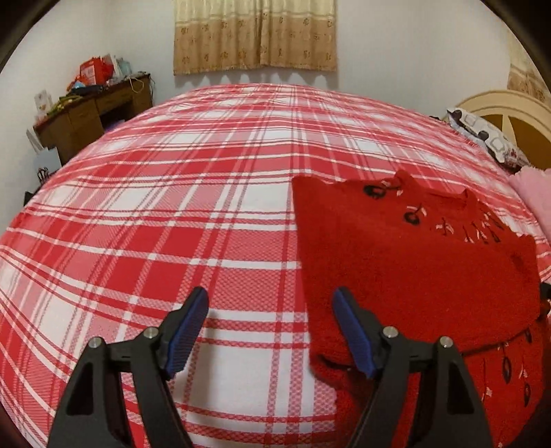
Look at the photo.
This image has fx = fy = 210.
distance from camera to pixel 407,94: 121.9cm
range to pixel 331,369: 8.5cm
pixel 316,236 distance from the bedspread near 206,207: 9.5cm
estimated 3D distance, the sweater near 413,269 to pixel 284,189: 12.9cm
